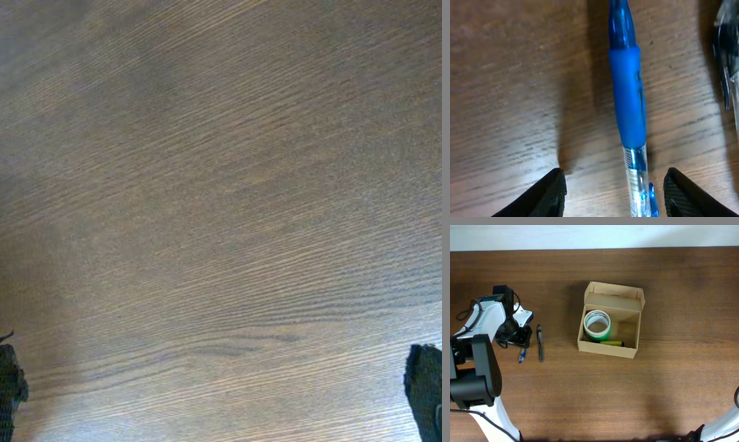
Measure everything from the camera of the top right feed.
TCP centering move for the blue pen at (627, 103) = right: 4 millimetres, then up: 41 millimetres
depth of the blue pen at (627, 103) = 74 millimetres
